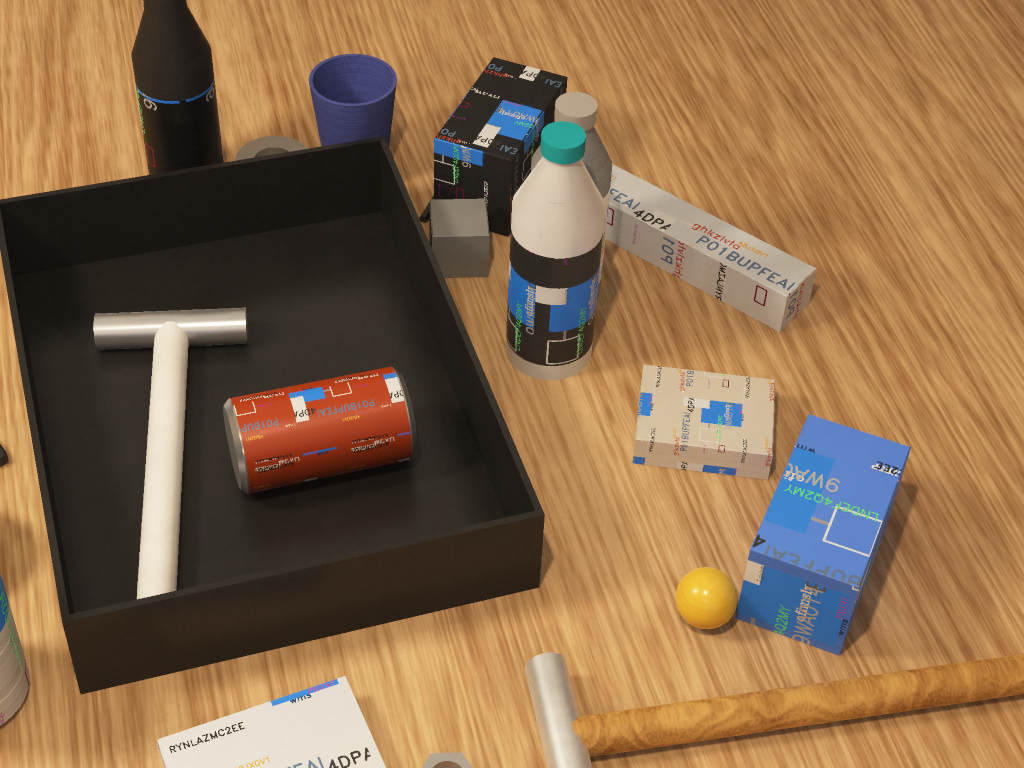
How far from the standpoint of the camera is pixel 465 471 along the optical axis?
120.1cm

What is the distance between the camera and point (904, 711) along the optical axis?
1079 mm

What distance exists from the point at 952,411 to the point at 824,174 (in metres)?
0.28

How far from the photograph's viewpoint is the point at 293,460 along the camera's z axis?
3.759ft

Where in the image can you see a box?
[495, 137]

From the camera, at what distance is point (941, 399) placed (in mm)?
1271

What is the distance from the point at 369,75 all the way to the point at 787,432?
17.73 inches

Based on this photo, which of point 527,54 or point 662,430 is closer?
point 662,430

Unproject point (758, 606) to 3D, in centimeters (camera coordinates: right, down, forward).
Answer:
(15.9, 14.3, 110.6)

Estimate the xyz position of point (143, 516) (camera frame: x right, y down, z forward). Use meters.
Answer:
(-0.244, 0.088, 1.138)

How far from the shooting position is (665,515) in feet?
3.88

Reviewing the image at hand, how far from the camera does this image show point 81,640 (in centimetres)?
103.0

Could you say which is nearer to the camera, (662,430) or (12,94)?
(662,430)

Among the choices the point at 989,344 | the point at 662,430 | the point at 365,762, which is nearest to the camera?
the point at 365,762

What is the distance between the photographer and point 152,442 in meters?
1.18

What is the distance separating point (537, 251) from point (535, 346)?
0.09m

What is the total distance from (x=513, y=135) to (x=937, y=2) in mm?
528

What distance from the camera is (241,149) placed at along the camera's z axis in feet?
4.65

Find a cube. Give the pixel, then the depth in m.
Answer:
[460, 237], 1.314 m
